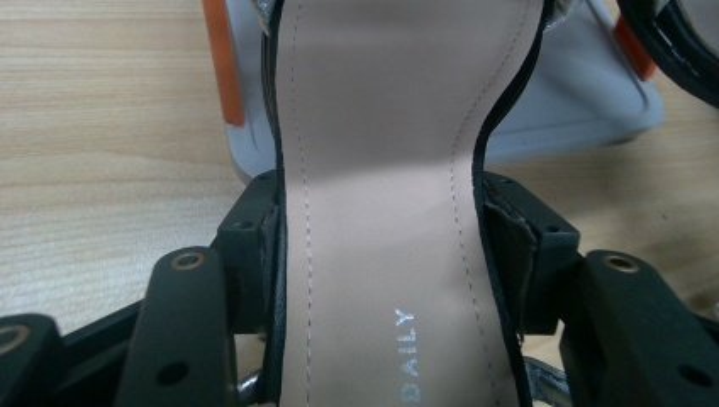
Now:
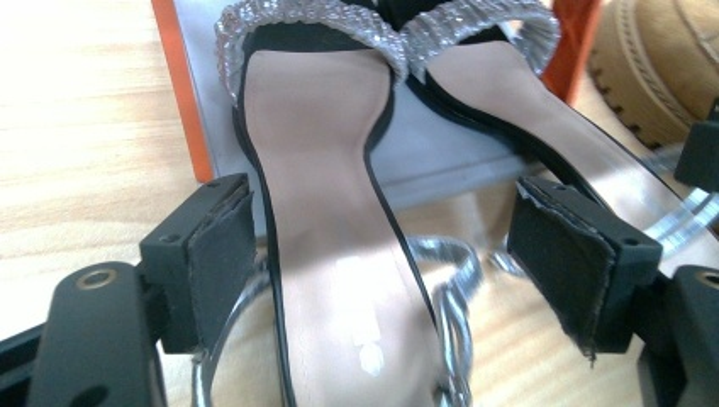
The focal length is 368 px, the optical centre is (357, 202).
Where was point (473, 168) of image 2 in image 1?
[535, 132]
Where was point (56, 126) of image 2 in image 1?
[78, 47]
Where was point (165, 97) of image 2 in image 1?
[196, 25]
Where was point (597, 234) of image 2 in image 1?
on the gripper
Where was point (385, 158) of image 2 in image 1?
hidden
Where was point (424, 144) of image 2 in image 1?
hidden
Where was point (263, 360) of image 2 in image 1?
hidden
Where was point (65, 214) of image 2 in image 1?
[84, 144]
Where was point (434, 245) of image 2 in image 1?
hidden
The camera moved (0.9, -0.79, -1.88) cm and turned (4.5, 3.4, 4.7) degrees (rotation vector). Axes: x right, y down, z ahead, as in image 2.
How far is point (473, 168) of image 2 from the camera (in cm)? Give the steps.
Match in image 1: (535, 132)
Lens distortion: small
Corrected for the turn = (535, 132) rotated by (-4.5, -3.4, -4.7) degrees = (502, 150)
Shift in x = 502 − 473 = 29 px
Pixels from centre = 502 − 357 = 145 px
Depth = (focal length × move right − pixels from centre × move ahead) / shift = (368 × 0.9 − 145 × (-1.88)) / 29 = (331.2 − (-272.6)) / 29 = 603.8 / 29 = 20.8 cm
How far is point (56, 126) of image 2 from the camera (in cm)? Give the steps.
Match in image 1: (78, 47)
Lens distortion: small
Corrected for the turn = (78, 47) rotated by (-4.5, -3.4, -4.7) degrees = (39, 98)
Shift in y = 98 − 126 = -28 px
Pixels from centre = 98 − 202 = -104 px
Depth = (focal length × move down − pixels from centre × move ahead) / shift = (368 × (-0.79) − (-104) × (-1.88)) / (-28) = (-290.72 − 195.52) / (-28) = -486.24 / (-28) = 17.4 cm
